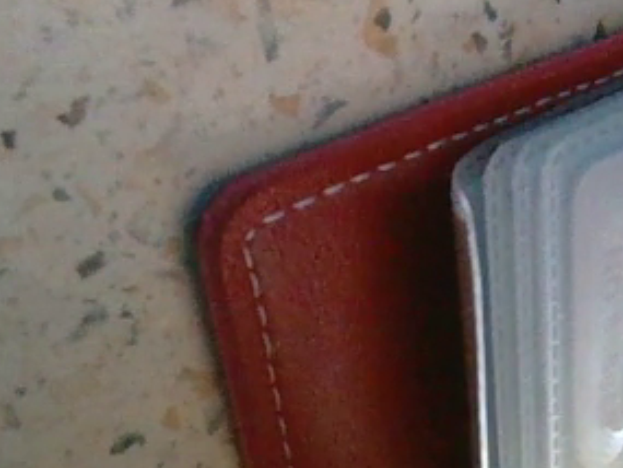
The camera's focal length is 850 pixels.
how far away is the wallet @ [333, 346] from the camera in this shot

7.6 centimetres

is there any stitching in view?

yes, there's a line of light stitching along the edge of the reddish cover.

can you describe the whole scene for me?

a reddish-brown case that looks like a wallet or card holder lies on a beige surface with dark and tan flecks. one rounded corner is in view with pale stitching along its edge, and a stack of clear plastic sleeves sits on the right. the image is a bit blurry and the case runs out of the frame.

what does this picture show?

it's a close-up of a reddish-brown, leather-like holder with clear plastic sleeves inside, lying on a speckled surface.

